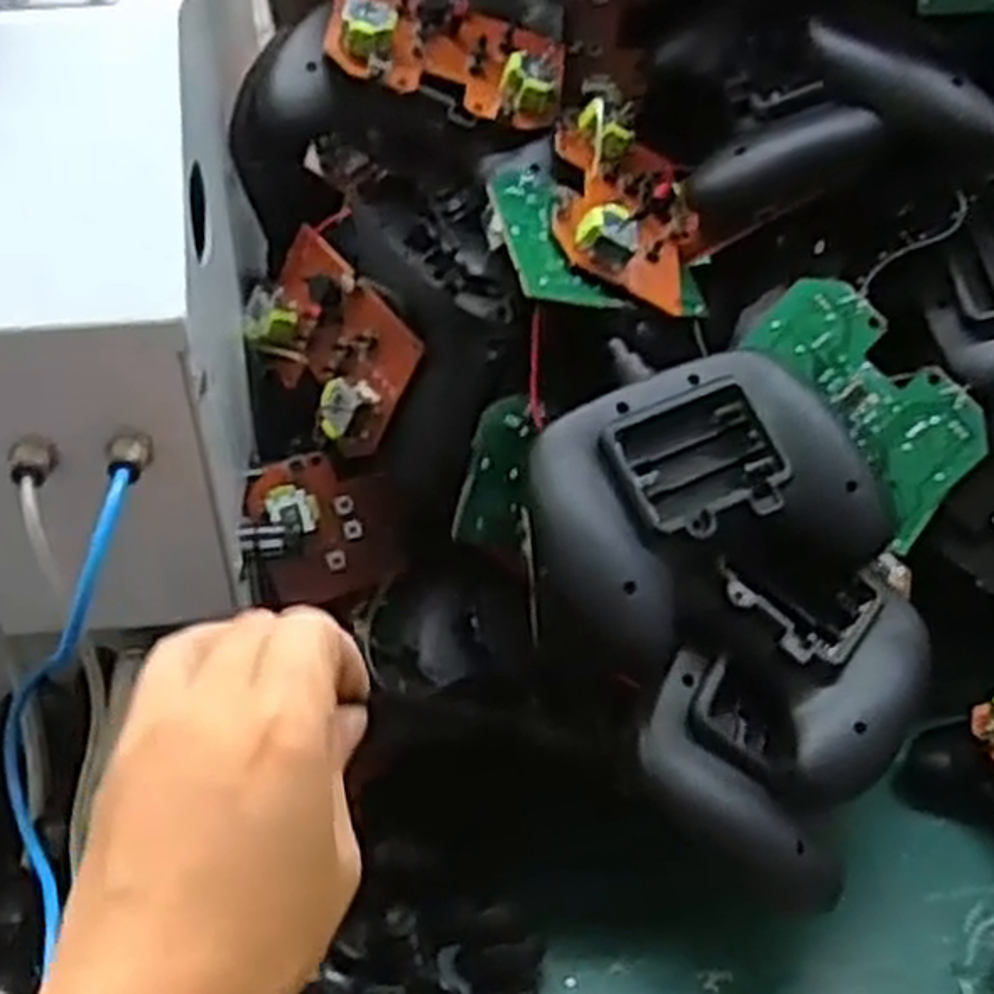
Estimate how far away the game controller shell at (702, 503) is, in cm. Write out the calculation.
Endpoints: (544, 610), (855, 446)
Physical size ~ 12.3 cm
Size in pixels = sqrt((855 - 544)**2 + (610 - 446)**2) = 352 px
Focal length ~ 1210 px
Distance from the camera = focal length * physical size / size in pixels = 1210 * 12.3 / 352 = 42.3 cm
